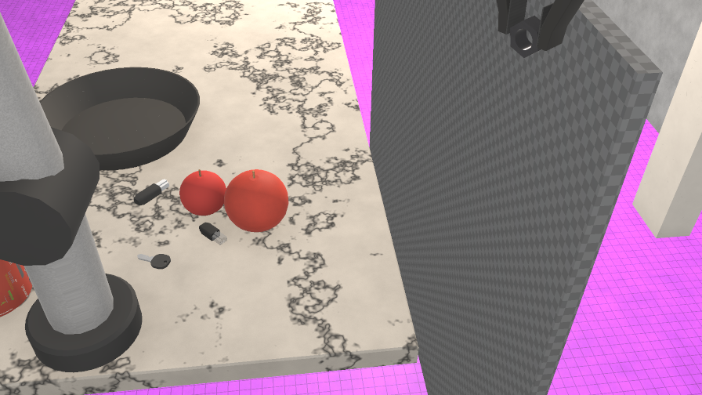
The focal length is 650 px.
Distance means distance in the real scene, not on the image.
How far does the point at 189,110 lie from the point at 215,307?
1.273 ft

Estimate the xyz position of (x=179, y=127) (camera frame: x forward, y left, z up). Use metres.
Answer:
(1.000, 0.263, 0.107)

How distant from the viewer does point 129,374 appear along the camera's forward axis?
0.67m

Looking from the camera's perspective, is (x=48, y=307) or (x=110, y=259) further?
(x=110, y=259)

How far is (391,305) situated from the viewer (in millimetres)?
739

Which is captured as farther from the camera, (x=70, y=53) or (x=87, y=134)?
(x=70, y=53)

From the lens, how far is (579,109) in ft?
1.95

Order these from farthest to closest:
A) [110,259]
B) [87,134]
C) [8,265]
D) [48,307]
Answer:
1. [87,134]
2. [110,259]
3. [8,265]
4. [48,307]

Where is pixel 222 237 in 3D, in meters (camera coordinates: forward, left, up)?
(0.804, 0.157, -0.050)

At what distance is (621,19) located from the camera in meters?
2.30

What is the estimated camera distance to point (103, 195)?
2.886 ft

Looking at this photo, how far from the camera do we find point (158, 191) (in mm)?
875

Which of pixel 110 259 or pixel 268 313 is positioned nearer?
pixel 268 313

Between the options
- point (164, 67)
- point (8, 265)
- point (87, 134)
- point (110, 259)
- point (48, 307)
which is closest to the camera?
point (48, 307)

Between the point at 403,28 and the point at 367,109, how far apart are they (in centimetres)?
85.9

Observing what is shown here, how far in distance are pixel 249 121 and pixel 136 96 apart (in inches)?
7.87

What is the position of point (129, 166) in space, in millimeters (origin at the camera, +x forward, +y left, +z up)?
(922, 312, 44)

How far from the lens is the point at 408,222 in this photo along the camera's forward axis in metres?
1.46

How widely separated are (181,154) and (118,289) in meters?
0.29

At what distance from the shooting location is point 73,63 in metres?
1.16

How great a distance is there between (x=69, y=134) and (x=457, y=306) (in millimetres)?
687

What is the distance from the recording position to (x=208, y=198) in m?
0.82

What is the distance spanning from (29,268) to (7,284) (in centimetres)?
12.2
